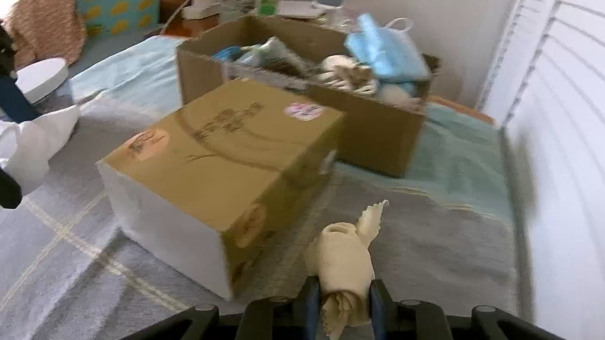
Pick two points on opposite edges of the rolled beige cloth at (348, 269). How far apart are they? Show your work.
Physical size ~ 3.1 cm
Edge pixels: (308, 263), (374, 274)
Apparent size = sqrt((374 - 308)**2 + (274 - 263)**2) = 67 px
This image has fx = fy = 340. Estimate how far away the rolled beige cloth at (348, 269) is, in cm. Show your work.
Depth = focal length * physical size / apparent size = 340 * 3.1 / 67 = 15.7 cm
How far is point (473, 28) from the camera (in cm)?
77.7
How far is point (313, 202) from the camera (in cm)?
23.7
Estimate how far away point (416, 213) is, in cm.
24.4
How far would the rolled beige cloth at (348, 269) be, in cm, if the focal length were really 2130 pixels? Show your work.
Depth = focal length * physical size / apparent size = 2130 * 3.1 / 67 = 98.6 cm
